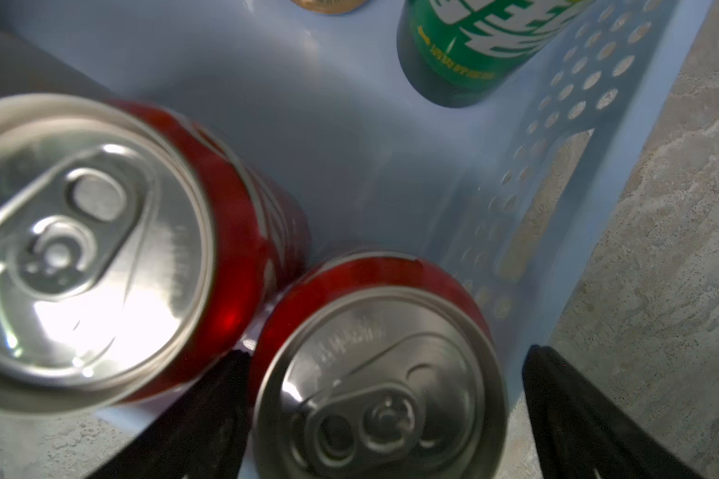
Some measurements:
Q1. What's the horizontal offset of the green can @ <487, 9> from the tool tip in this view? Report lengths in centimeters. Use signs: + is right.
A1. 3.4

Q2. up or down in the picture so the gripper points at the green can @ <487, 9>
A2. up

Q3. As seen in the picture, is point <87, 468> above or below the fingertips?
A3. below

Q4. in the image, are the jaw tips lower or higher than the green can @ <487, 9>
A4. lower

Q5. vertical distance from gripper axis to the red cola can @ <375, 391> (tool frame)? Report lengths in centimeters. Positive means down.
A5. -2.2

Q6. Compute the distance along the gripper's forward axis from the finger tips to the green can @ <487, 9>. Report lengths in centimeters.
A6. 6.6

